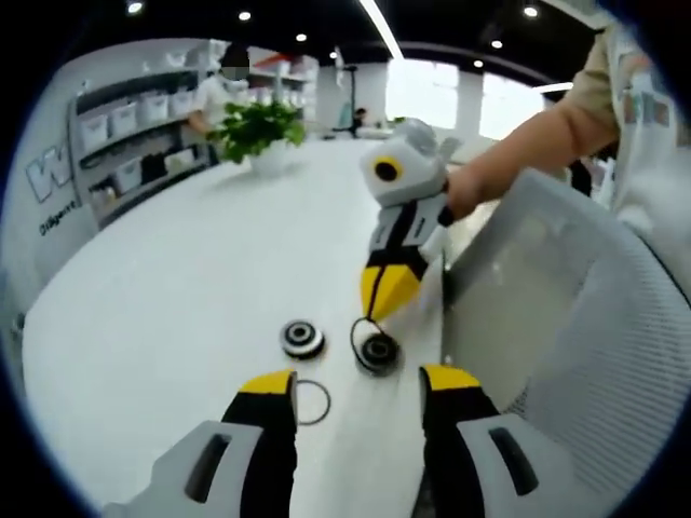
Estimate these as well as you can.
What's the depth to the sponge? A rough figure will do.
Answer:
I don't see a sponge.
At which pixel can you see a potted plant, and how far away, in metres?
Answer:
(257, 127), 0.61 meters
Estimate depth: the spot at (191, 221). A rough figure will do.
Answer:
0.47 meters or so.
